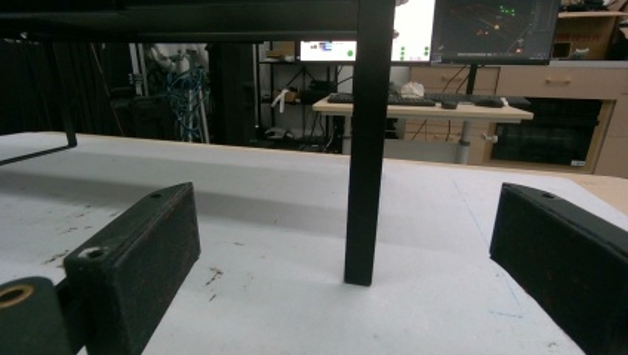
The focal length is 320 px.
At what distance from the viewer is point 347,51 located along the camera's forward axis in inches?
54.77

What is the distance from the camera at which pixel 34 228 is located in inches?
13.64

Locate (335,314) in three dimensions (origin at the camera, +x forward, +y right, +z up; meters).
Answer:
(0.235, 0.016, -0.101)

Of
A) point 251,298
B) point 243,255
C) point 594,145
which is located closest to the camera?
point 251,298

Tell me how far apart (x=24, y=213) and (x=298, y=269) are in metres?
0.343

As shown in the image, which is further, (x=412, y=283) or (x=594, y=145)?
(x=594, y=145)

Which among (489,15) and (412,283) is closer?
(412,283)

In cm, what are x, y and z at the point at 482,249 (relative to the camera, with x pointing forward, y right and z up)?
(32.4, 17.0, -7.3)

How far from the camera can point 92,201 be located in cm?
41.6

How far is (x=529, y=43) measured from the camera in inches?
49.99

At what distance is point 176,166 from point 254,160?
134 mm

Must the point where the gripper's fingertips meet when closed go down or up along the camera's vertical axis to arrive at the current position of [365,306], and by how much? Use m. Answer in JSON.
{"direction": "down", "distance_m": 0.092}

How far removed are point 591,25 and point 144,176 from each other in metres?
2.811

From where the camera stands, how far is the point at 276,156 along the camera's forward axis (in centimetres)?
63.7

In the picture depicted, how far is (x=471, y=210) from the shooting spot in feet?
1.341

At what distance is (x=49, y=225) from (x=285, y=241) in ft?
0.867

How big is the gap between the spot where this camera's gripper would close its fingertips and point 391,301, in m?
0.172

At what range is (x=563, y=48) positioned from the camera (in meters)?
2.154

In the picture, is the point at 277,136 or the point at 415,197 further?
the point at 277,136

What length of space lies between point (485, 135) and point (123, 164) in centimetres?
183.6

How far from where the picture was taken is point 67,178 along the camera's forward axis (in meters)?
0.492

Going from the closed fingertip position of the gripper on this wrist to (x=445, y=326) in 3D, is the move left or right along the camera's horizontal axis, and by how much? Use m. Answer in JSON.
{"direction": "right", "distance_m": 0.083}

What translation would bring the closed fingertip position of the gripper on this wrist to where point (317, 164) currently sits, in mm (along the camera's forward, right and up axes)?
(473, -1, 28)

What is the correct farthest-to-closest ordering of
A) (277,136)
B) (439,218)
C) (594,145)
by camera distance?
(277,136)
(594,145)
(439,218)

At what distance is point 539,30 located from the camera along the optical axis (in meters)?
1.252

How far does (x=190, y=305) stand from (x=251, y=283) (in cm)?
5.0

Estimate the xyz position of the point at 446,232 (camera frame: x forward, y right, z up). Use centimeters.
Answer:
(35.5, 14.7, -6.2)
